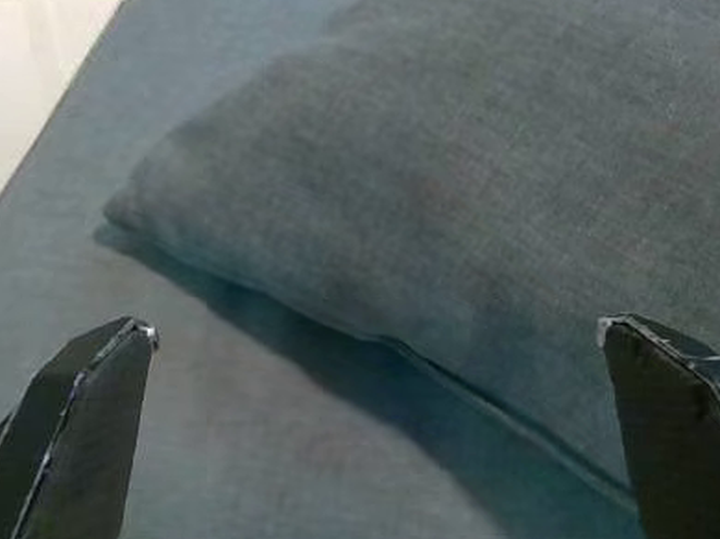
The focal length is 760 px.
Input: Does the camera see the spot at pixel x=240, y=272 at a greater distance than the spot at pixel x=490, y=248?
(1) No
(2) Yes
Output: 2
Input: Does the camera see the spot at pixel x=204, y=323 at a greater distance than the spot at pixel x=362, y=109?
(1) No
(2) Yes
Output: 2
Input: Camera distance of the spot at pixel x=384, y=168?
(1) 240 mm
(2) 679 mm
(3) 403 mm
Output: 1
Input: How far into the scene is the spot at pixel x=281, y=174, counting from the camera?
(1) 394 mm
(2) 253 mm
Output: 2
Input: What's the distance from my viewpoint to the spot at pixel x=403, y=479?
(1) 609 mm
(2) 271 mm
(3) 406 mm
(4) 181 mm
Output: 2
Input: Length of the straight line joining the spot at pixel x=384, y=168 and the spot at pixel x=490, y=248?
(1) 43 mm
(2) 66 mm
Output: 1
